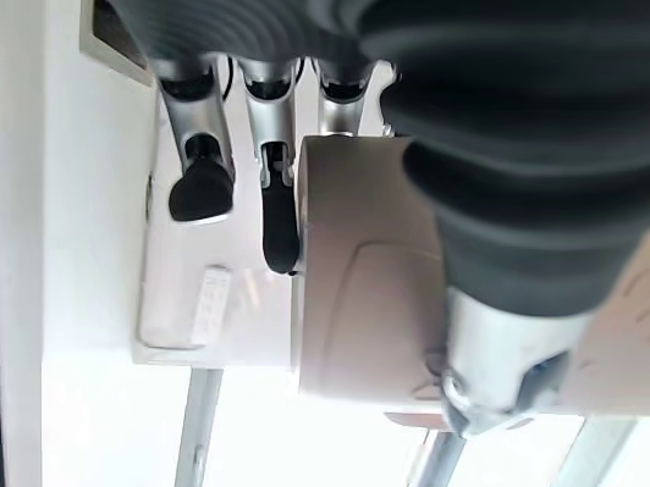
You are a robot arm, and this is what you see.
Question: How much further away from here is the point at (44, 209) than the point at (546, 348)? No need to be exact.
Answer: 270 millimetres

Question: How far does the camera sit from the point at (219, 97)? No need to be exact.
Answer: 112 millimetres

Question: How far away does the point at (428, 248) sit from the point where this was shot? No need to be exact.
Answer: 92 millimetres

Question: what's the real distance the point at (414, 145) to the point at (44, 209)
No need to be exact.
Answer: 372 millimetres

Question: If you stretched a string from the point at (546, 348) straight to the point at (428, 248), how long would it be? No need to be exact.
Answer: 36 millimetres

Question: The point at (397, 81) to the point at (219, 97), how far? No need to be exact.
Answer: 70 millimetres

